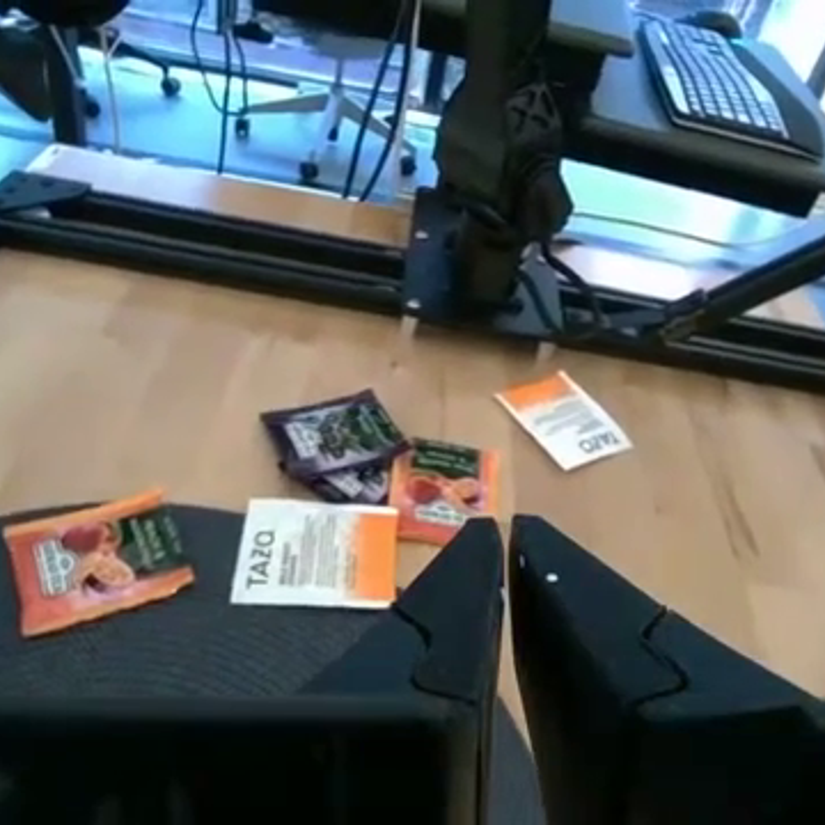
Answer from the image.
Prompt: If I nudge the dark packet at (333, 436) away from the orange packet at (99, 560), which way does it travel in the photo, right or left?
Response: Right

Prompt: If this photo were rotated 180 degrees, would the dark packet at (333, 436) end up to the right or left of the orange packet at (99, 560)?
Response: Left

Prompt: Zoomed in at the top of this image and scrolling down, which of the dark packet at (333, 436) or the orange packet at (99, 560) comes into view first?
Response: The dark packet

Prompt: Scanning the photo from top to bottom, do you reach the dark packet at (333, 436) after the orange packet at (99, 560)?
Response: No

